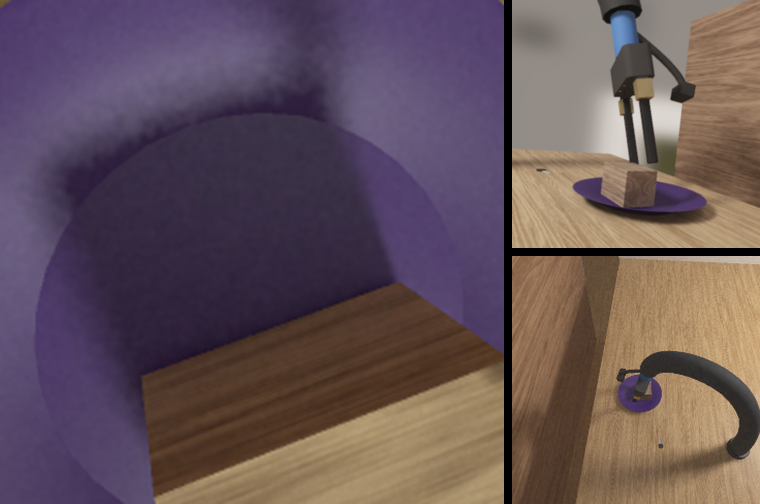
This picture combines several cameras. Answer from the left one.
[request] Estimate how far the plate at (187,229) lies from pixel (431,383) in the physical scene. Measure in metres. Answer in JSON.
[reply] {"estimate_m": 0.070}
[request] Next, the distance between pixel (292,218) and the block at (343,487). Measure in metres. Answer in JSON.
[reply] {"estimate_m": 0.068}
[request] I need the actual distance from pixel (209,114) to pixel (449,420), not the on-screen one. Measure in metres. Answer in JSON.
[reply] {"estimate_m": 0.088}
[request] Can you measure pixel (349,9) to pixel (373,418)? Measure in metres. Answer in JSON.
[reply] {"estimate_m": 0.093}
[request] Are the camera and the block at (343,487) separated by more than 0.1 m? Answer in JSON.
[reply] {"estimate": true}
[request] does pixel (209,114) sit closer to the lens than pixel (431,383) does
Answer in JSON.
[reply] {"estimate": false}
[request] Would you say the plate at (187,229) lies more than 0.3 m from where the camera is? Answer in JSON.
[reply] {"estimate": false}
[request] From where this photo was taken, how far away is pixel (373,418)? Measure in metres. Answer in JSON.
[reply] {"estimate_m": 0.133}
